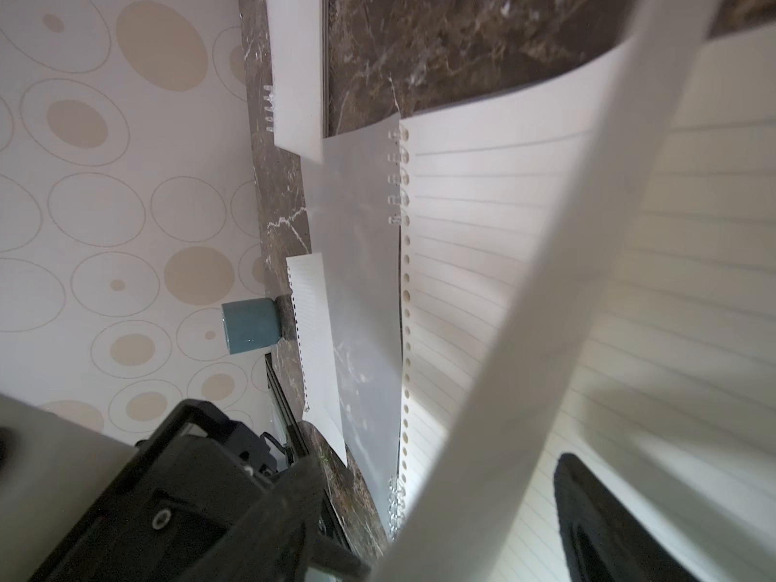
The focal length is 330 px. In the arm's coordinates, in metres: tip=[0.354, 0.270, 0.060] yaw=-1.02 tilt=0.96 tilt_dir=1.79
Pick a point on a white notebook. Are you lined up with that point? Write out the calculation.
White notebook: at (730, 415)
Where the gripper would land if lowered vertically: (537, 419)
Gap right in the picture ≈ 0.051 m
Gap up in the picture ≈ 0.026 m
Picture right, in the arm's axes = (cos(yaw), sin(yaw)) = (cos(-1.02), sin(-1.02)) = (0.523, -0.852)
Picture up, in the arm's axes = (-sin(yaw), cos(yaw)) = (0.852, 0.523)
Move = gap right × picture right + gap up × picture up = 0.051 × (0.523, -0.852) + 0.026 × (0.852, 0.523) = (0.049, -0.030) m
Target = tip + move = (0.354, 0.270) + (0.049, -0.030) = (0.403, 0.240) m
Length of the move = √(0.049² + (-0.030)²) = 0.057 m
Lined up (within 0.02 m)? 0.057 ≥ 0.02, so no
